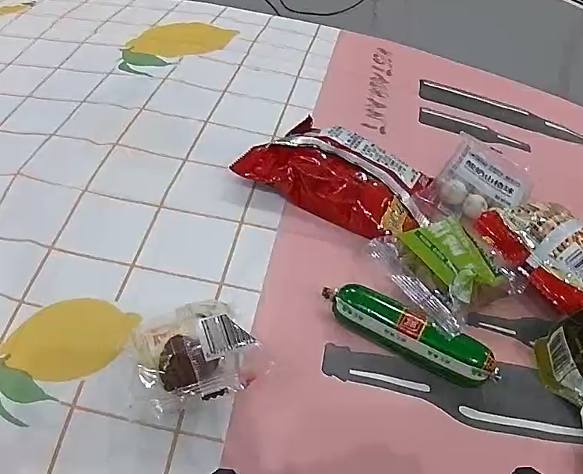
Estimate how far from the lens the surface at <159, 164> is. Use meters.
0.35m
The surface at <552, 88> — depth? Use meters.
1.48m
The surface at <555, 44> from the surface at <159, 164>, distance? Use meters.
1.38m
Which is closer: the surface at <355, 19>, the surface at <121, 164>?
The surface at <121, 164>
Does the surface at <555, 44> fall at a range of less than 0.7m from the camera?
Nope
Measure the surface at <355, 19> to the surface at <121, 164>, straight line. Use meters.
1.27m
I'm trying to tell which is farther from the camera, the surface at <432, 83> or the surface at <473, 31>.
The surface at <473, 31>
